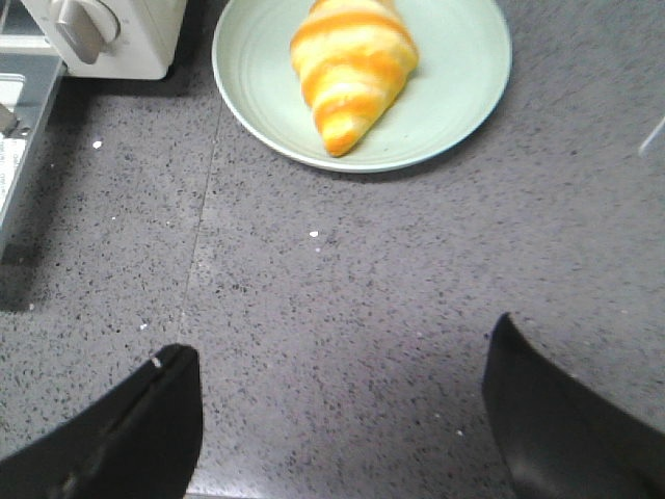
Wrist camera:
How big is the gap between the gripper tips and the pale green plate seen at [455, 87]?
Looks like 28.0 cm.

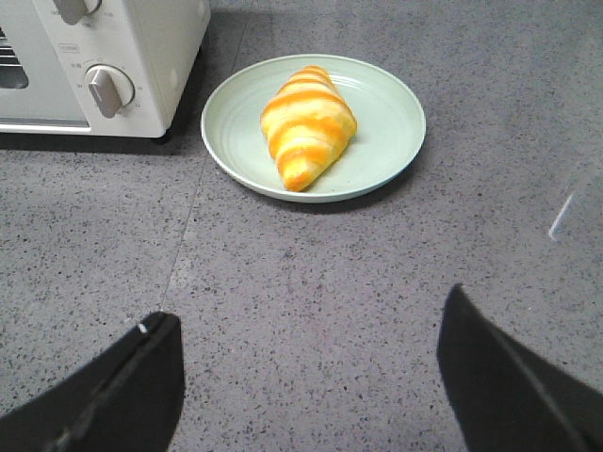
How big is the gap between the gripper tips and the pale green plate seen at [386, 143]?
Looks like 32.5 cm.

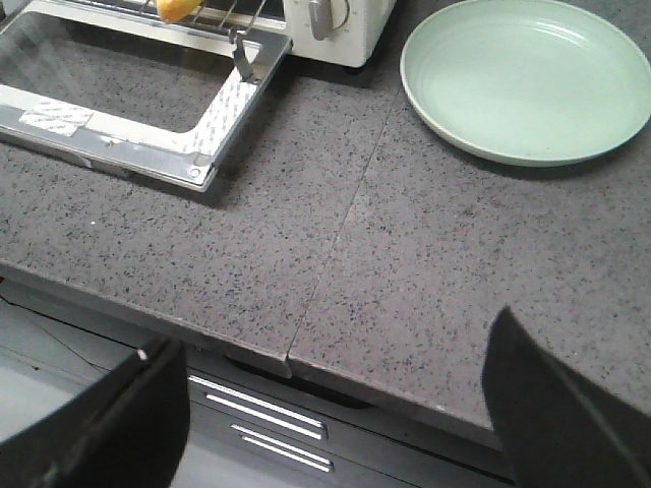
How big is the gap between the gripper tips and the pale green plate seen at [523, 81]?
Looks like 39.3 cm.

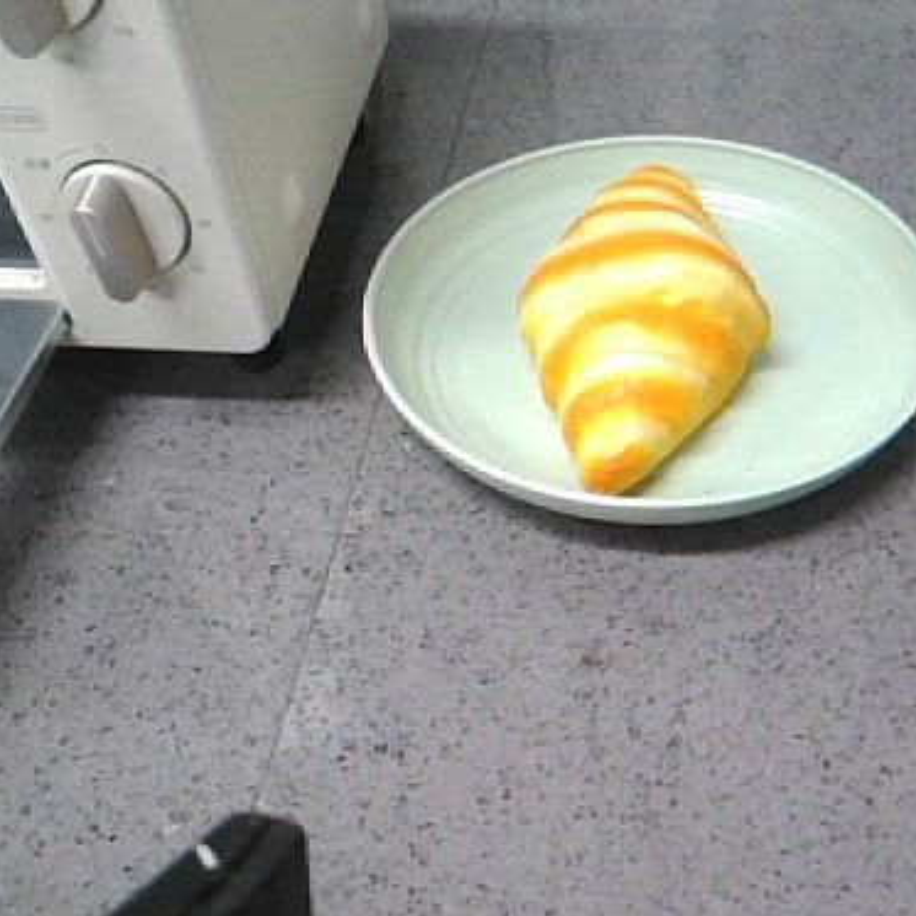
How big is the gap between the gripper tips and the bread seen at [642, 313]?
Looks like 28.3 cm.

